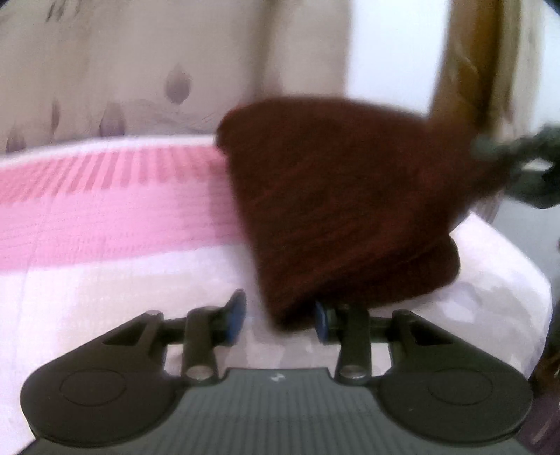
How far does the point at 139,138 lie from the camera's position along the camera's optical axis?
45.1 cm

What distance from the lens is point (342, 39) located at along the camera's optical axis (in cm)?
49.8

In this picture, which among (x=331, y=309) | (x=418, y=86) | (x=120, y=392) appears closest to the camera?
(x=120, y=392)

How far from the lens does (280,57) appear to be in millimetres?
452

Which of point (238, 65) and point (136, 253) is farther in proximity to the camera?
point (238, 65)

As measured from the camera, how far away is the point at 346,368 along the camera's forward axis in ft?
0.205

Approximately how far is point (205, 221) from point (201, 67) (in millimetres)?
373

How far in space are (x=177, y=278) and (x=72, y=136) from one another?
1.443ft

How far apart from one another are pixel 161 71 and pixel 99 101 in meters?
0.135

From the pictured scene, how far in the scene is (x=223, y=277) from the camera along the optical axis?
0.659ft

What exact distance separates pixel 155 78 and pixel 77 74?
0.537 ft

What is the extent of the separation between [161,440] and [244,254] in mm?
192

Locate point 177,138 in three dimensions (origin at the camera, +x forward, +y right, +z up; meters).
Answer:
(0.479, -0.194, 0.190)

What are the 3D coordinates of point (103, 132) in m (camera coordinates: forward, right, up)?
(0.417, -0.340, 0.203)

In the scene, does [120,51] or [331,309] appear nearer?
[331,309]

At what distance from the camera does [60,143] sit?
0.375 metres

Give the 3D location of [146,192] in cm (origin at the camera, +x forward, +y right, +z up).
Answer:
(28.9, -15.4, 5.0)

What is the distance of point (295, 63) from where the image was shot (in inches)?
19.27

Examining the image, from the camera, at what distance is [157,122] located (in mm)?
465

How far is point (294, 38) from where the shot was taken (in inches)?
17.62

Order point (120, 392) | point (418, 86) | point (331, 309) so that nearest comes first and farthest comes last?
point (120, 392) < point (331, 309) < point (418, 86)

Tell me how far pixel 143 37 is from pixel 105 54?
7.8 centimetres

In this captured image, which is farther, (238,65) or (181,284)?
(238,65)
